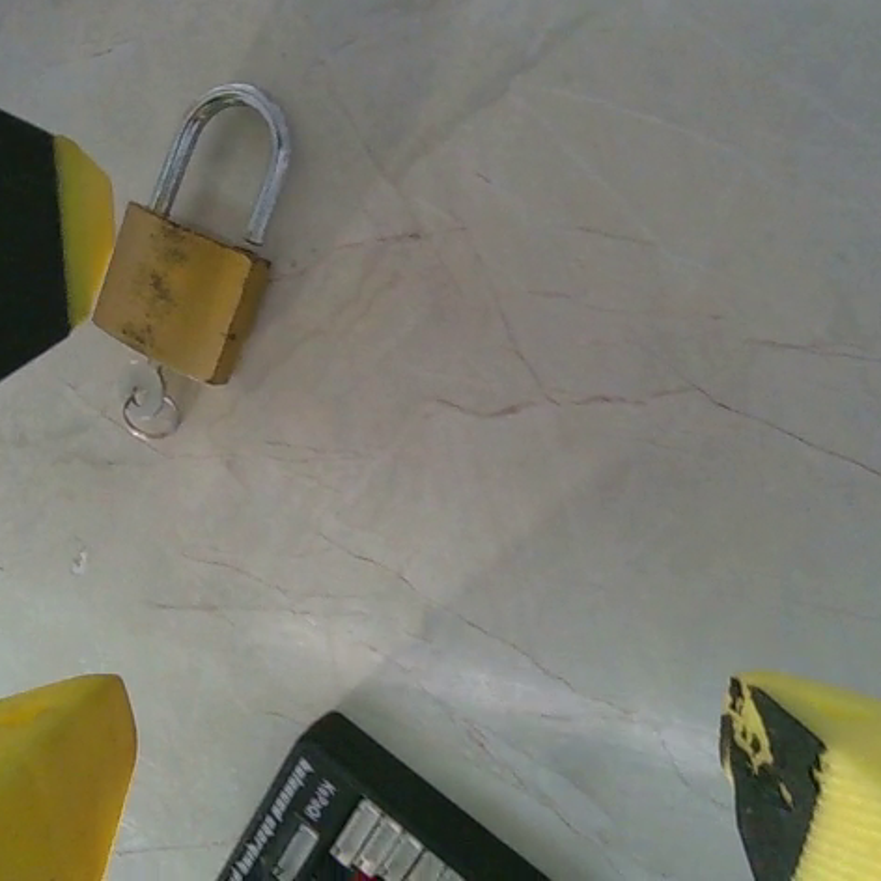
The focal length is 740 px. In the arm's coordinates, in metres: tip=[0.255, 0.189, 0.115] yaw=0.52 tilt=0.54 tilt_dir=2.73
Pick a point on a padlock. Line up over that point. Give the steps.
Padlock: pixel (183, 292)
Where the gripper would land: (558, 558)
Offset right in the image ≈ -0.103 m
Offset up in the image ≈ 0.073 m
Image right, in the arm's axes = (cos(yaw), sin(yaw)) = (cos(0.52), sin(0.52)) = (0.868, 0.497)
Image up, in the arm's axes = (-sin(yaw), cos(yaw)) = (-0.497, 0.868)
Move = offset right × image right + offset up × image up = -0.103 × (0.868, 0.497) + 0.073 × (-0.497, 0.868) = (-0.126, 0.012) m
Target = tip + move = (0.255, 0.189) + (-0.126, 0.012) = (0.129, 0.201) m
Length of the move = √((-0.126)² + 0.012²) = 0.127 m
Lined up before moving (within 0.02 m)? 0.127 ≥ 0.02, so no
